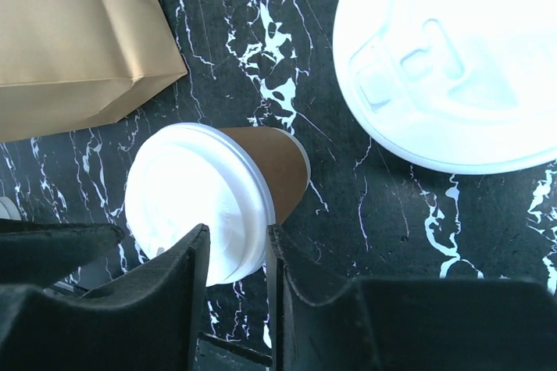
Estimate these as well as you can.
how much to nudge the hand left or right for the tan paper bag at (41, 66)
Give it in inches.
4.6 inches left

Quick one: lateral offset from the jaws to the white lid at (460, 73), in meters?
0.065 meters right

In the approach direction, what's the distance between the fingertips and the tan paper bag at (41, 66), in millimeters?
Approx. 105 millimeters

